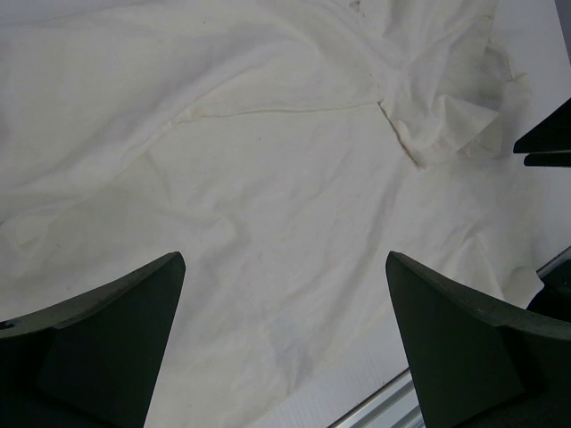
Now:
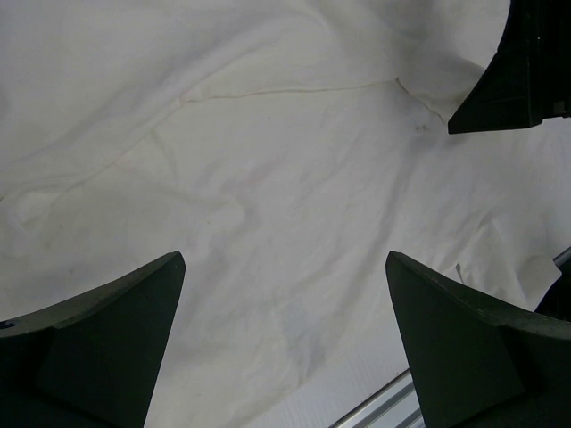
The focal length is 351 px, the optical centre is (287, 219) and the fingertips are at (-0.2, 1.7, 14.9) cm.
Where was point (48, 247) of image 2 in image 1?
[46, 265]
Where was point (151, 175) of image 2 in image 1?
[144, 195]
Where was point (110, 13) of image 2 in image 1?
[106, 43]
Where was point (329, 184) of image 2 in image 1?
[318, 200]
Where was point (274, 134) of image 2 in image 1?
[264, 153]
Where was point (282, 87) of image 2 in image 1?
[270, 108]
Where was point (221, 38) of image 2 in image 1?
[212, 64]
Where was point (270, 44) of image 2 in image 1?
[259, 67]
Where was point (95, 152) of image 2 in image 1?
[91, 175]
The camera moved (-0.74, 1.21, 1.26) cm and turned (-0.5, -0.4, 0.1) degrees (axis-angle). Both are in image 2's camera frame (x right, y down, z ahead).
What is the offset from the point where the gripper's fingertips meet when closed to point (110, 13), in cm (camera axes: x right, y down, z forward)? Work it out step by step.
Same point in image 1: (106, 43)
Lens distortion: small
Corrected for the turn = (106, 43) rotated by (0.5, 0.4, -0.1) degrees = (108, 40)
Shift in y = 40 - 13 = 27 px
Pixels from centre = 40 - 219 = -179 px
Depth = (focal length * move down - pixels from centre * move ahead) / shift = (351 * 1.21 - (-179) * 1.26) / 27 = (424.71 - (-225.54)) / 27 = 650.25 / 27 = 24.1 cm
Right of the camera: about -12.3 cm
Down from the camera: about -14.3 cm
From the fingertips = (right, down, depth) - fingertips = (-12.3, -14.3, 24.1) - (-0.2, 1.7, 14.9) = (-12.1, -16.0, 9.2) cm
Between the fingers? no
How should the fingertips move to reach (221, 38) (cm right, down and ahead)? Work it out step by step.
Same point in image 1: (212, 64)
Lens distortion: small
Corrected for the turn = (212, 64) rotated by (0.5, 0.4, -0.1) degrees = (214, 61)
Shift in y = 61 - 38 = 23 px
Pixels from centre = 61 - 219 = -158 px
Depth = (focal length * move down - pixels from centre * move ahead) / shift = (351 * 1.21 - (-158) * 1.26) / 23 = (424.71 - (-199.08)) / 23 = 623.79 / 23 = 27.1 cm
Right of the camera = (x - centre x) * depth / focal length = (221 - 287) * 27.1 / 351 = -5.1 cm
Down from the camera = (y - centre y) * depth / focal length = (38 - 219) * 27.1 / 351 = -14.0 cm
From the fingertips = (right, down, depth) - fingertips = (-5.1, -14.0, 27.1) - (-0.2, 1.7, 14.9) = (-4.9, -15.7, 12.2) cm
Between the fingers? no
